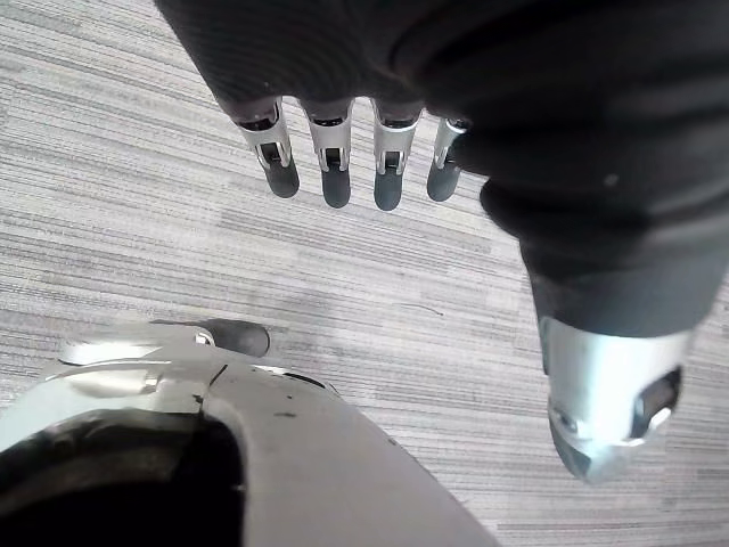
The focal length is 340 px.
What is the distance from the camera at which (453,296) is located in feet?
2.16

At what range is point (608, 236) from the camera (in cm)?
5.7

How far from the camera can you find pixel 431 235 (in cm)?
64.9

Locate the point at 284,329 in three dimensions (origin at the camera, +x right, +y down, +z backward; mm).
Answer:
(-149, 76, -565)

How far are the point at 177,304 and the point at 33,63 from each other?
15.70 inches

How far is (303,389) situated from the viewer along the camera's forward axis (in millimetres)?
156

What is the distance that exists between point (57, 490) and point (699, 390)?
3.870ft

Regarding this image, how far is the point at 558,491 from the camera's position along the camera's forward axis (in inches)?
27.70

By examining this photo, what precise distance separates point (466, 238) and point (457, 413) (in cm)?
33.3

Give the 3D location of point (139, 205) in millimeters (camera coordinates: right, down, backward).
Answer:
(-350, -116, -512)

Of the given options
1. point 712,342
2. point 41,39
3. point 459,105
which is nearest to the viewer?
point 459,105

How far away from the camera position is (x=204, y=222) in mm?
536

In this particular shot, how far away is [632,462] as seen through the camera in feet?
2.51

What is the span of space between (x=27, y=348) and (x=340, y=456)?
1.961 feet

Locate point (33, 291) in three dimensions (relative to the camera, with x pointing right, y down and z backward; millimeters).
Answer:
(-473, 11, -473)

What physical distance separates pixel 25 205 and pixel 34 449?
22.01 inches

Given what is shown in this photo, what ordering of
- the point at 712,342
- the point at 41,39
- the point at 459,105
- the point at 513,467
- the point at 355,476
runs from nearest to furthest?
the point at 459,105 < the point at 355,476 < the point at 41,39 < the point at 513,467 < the point at 712,342

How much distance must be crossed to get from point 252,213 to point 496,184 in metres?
0.54

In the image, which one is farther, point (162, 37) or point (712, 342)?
point (712, 342)

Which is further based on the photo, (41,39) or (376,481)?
(41,39)

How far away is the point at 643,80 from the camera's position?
45mm

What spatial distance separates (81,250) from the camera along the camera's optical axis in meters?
0.49

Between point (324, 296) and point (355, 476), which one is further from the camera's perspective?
point (324, 296)
